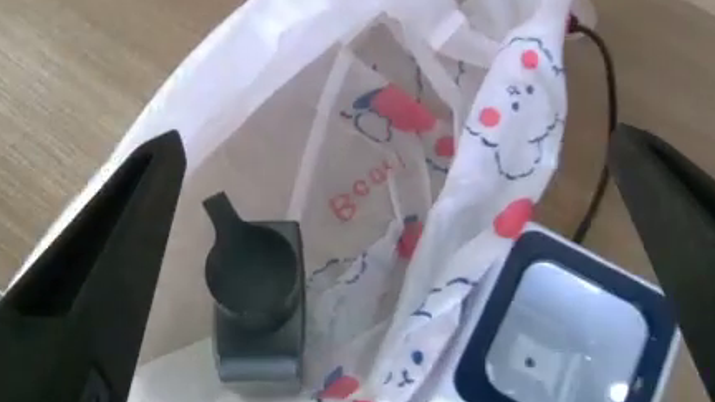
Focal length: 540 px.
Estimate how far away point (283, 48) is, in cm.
25.3
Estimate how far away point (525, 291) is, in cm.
25.2
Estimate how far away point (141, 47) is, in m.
0.377
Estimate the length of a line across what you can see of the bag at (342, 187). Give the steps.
True size ≈ 16.4 cm
Endpoints: (183, 64), (472, 288)
Size in the image = √((472 - 183)² + (288 - 64)²) = 366 px
